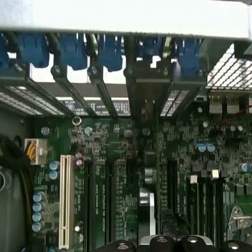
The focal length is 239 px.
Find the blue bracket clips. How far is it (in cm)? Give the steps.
Position in the image: (72, 49)
Endpoints: (61, 53), (85, 49)
Size in pixels = √((85 - 61)² + (53 - 49)²) = 24 px
Real size ≈ 1.2 cm
Distance = focal length × real size / size in pixels = 239 × 1.2 / 24 = 12.0 cm
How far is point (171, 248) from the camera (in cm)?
10.2
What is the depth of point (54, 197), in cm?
22.8
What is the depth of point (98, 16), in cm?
9.4
